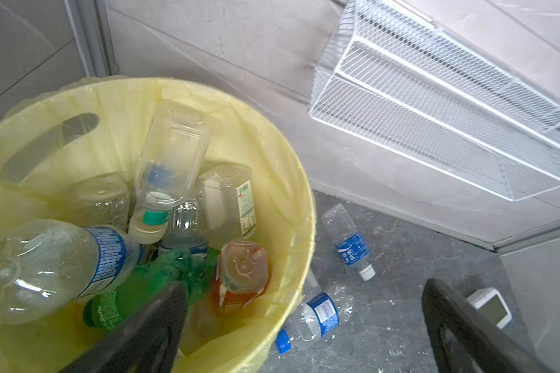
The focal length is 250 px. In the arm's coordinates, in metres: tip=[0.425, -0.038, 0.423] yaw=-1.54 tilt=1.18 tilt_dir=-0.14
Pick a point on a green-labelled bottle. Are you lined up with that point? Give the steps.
Green-labelled bottle: pixel (183, 267)
Spot straight below the gripper: (204, 353)
Offset right in the image ≈ -0.055 m
Offset up in the image ≈ 0.066 m
Image right, in the arm's axes = (cos(yaw), sin(yaw)) = (cos(-1.54), sin(-1.54)) = (0.031, -1.000)
Image up, in the arm's axes = (-sin(yaw), cos(yaw)) = (1.000, 0.031)
Move = offset right * image right + offset up * image up = -0.055 * (0.031, -1.000) + 0.066 * (1.000, 0.031) = (0.064, 0.057) m
New position = tip + move = (0.425, -0.038) + (0.064, 0.057) = (0.489, 0.019) m
Distance to move = sqrt(0.064^2 + 0.057^2) = 0.086 m
Lined up (within 0.02 m)? 0.086 >= 0.02, so no
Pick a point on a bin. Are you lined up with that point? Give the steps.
Bin: pixel (71, 136)
Spot straight below the gripper: (204, 353)
Offset right in the image ≈ -0.183 m
Offset up in the image ≈ 0.147 m
Image right, in the arm's axes = (cos(yaw), sin(yaw)) = (cos(-1.54), sin(-1.54)) = (0.031, -1.000)
Image up, in the arm's axes = (-sin(yaw), cos(yaw)) = (1.000, 0.031)
Move = offset right * image right + offset up * image up = -0.183 * (0.031, -1.000) + 0.147 * (1.000, 0.031) = (0.141, 0.188) m
New position = tip + move = (0.425, -0.038) + (0.141, 0.188) = (0.566, 0.150) m
Distance to move = sqrt(0.141^2 + 0.188^2) = 0.235 m
Lined up (within 0.02 m)? 0.235 >= 0.02, so no
